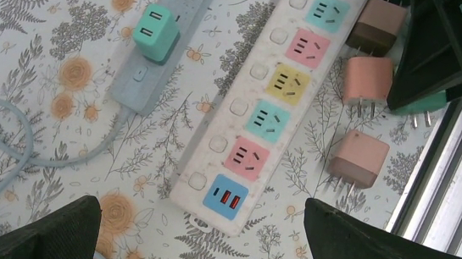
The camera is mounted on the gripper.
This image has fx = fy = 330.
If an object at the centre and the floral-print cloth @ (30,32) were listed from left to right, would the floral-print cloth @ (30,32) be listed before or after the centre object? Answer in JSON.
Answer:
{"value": "before"}
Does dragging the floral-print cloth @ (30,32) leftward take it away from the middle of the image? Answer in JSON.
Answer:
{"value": "yes"}
